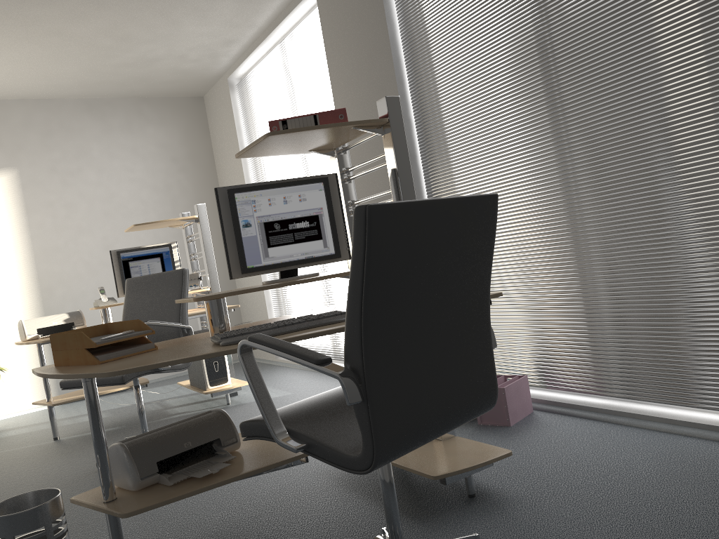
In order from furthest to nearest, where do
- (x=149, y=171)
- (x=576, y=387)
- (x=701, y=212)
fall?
(x=149, y=171) > (x=576, y=387) > (x=701, y=212)

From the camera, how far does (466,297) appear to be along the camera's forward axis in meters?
1.59

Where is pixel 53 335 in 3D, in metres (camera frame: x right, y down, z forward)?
(-1.09, 0.24, 2.21)

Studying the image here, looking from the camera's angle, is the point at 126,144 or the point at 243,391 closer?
the point at 243,391

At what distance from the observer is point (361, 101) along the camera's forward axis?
424cm

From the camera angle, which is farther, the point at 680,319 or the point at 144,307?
the point at 144,307

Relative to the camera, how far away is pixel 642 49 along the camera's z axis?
2.54 m

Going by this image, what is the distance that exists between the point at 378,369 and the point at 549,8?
2254mm

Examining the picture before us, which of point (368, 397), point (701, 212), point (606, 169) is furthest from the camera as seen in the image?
point (606, 169)

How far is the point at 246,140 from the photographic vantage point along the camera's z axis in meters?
6.26

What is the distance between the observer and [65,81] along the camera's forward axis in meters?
5.78

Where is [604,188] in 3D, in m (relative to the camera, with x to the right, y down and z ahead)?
(1.10, -0.36, 2.79)

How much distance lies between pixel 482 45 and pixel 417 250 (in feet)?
7.41

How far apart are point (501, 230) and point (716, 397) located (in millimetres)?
1322

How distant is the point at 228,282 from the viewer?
22.8ft

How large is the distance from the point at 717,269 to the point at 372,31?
2.57 metres

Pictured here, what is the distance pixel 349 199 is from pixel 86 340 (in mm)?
1356

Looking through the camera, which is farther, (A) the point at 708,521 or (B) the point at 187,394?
(B) the point at 187,394

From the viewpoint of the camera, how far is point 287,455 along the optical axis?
2.22m

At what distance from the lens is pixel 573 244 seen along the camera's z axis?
2.99 m

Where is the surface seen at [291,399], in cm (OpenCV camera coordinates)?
(-49, 94, 450)

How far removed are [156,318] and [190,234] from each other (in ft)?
5.65

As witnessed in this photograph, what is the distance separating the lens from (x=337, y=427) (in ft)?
5.21
